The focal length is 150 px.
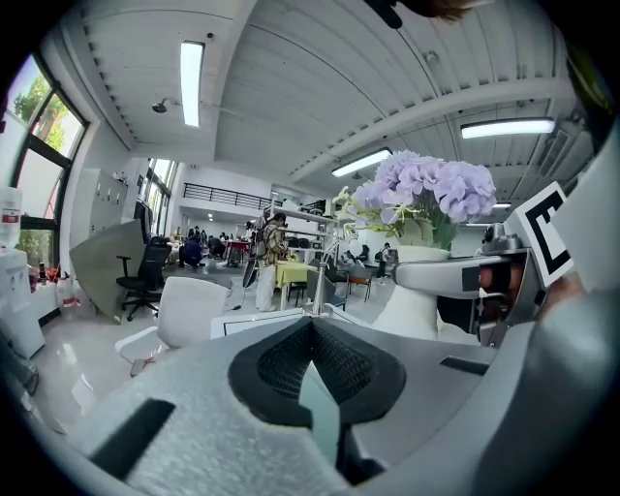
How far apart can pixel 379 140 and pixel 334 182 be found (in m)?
1.830

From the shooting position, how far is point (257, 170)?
119.96 inches

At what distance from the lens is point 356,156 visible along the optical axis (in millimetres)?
2436

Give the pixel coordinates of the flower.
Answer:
[425, 189]

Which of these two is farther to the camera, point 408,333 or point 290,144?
point 290,144

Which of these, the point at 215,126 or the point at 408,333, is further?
the point at 215,126

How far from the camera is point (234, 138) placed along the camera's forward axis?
203.6 cm

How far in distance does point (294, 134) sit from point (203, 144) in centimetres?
178.7

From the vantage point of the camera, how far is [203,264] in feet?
10.361

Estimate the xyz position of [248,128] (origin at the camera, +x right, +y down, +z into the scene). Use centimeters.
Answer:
(-97.4, -186.7, 183.7)

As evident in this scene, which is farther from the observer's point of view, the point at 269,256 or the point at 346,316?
the point at 269,256

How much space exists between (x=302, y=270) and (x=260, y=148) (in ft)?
7.821

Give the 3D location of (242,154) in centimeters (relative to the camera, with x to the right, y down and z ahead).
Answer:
(-139.1, -189.9, 256.9)

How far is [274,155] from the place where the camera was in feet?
8.616

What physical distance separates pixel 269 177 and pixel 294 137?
137.2 cm

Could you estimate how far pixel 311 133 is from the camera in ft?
6.408

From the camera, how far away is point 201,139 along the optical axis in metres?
1.956

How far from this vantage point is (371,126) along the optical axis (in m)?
1.624
